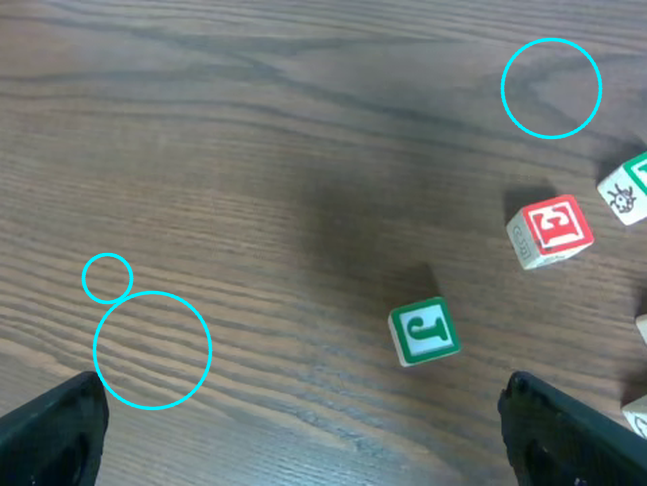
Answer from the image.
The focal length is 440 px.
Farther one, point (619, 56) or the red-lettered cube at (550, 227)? The more distant is point (619, 56).
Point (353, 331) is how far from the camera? Roughly 0.269 m from the viewpoint.
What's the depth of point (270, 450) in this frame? Estimated at 0.252 m.
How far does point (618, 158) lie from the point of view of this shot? The camera is 0.287 m from point (618, 158).
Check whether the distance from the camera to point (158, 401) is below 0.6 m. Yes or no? yes
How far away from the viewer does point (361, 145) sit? Approximately 0.307 m.
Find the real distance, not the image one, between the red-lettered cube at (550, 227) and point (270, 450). approx 0.202 m
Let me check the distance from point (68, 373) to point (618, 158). I get 0.381 m.
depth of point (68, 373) 0.277 m or so.
